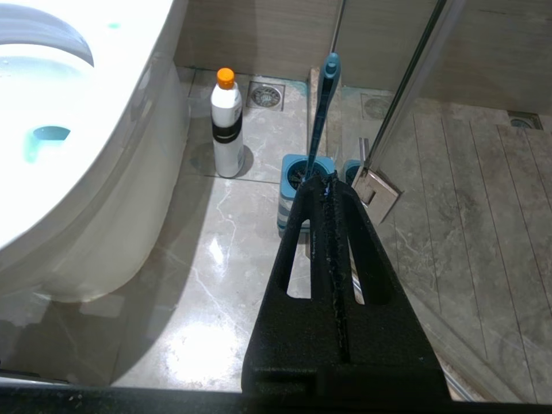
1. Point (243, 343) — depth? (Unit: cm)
70.2 cm
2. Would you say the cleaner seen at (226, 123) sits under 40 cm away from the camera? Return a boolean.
false
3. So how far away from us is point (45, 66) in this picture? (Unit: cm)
58.7 cm
